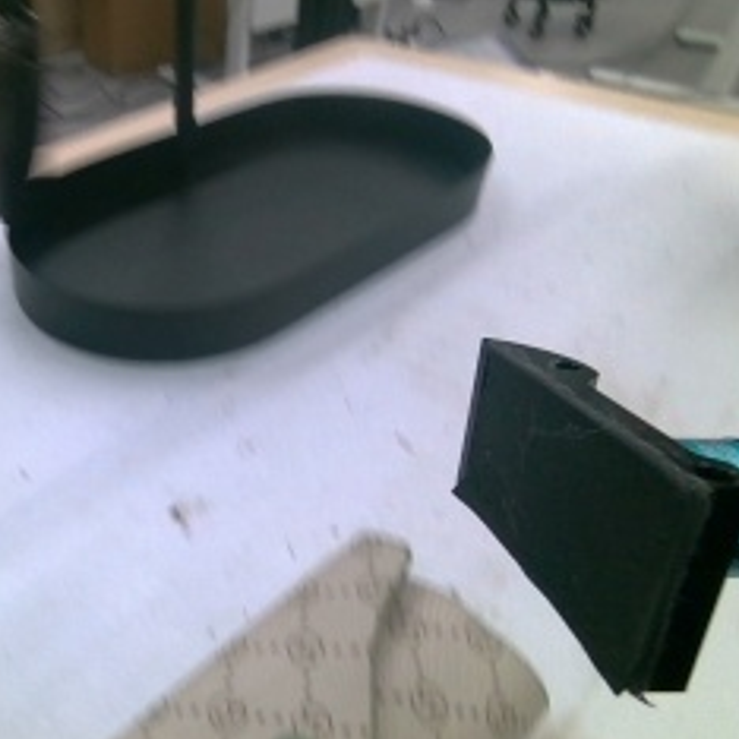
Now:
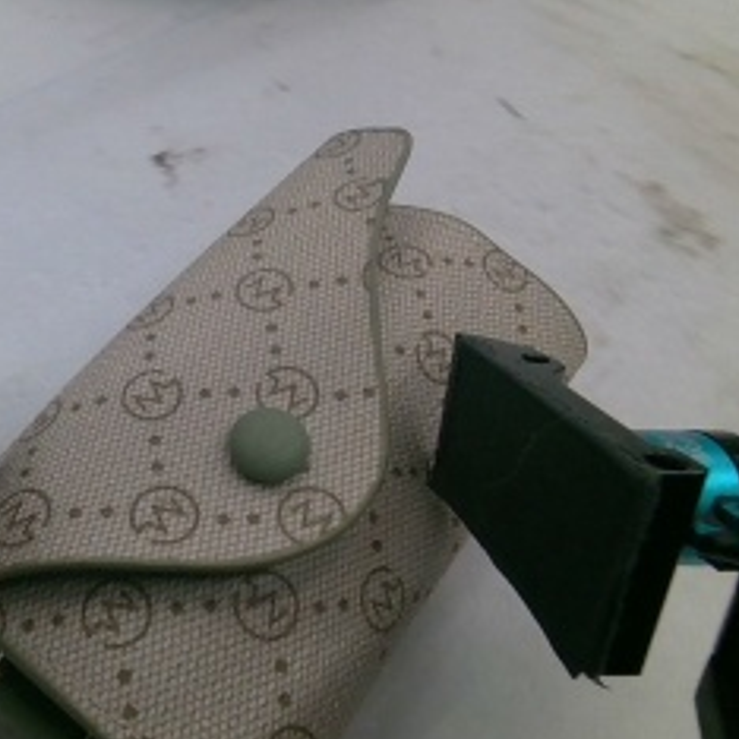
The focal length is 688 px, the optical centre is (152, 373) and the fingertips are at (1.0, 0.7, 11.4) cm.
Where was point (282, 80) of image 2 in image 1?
[249, 438]
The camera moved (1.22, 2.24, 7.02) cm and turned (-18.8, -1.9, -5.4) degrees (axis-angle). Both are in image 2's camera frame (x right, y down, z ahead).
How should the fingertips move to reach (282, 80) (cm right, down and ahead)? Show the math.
In image 1: (249, 438)
Lens distortion: small
Corrected for the turn = (249, 438) rotated by (18.8, 1.9, 5.4) degrees = (279, 220)
Parallax in y = 220 - 80 = 140 px
Pixels from centre = 220 - 373 = -153 px
Depth = (focal length × move down - pixels from centre × move ahead) / parallax = (688 × 2.24 - (-153) × 7.02) / 140 = (1541.12 - (-1074.06)) / 140 = 2615.18 / 140 = 18.7 cm
Right of the camera = (x - centre x) × depth / focal length = (282 - 152) × 18.7 / 688 = 3.5 cm
Down from the camera = (y - centre y) × depth / focal length = (80 - 373) × 18.7 / 688 = -8.0 cm
Offset = (right, down, depth) - fingertips = (3.5, -8.0, 18.7) - (1.0, 0.7, 11.4) = (2.5, -8.7, 7.3) cm
Between the fingers? no
